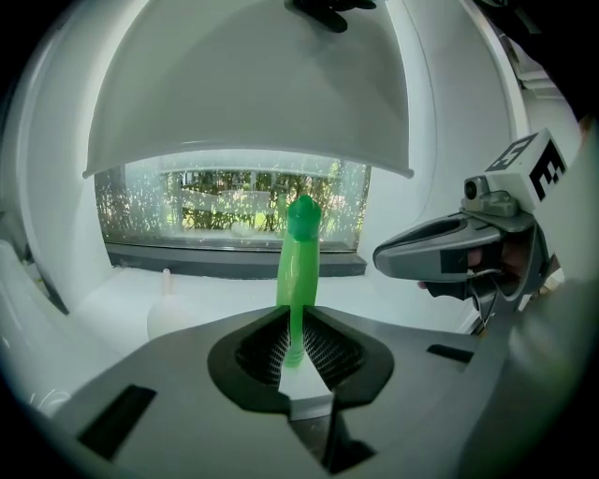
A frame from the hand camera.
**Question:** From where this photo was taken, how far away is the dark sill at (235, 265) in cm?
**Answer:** The dark sill at (235, 265) lies at roughly 37.1 centimetres from the camera.

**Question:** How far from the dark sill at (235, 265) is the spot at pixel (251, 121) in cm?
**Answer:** The estimated distance from the dark sill at (235, 265) to the spot at pixel (251, 121) is 34.2 centimetres.

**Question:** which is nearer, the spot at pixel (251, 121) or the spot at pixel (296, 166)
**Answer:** Between the spot at pixel (251, 121) and the spot at pixel (296, 166), the one that comes first in depth is the spot at pixel (251, 121).

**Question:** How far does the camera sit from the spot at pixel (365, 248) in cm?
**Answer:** Seen from the camera, the spot at pixel (365, 248) lies at a depth of 44.2 centimetres.

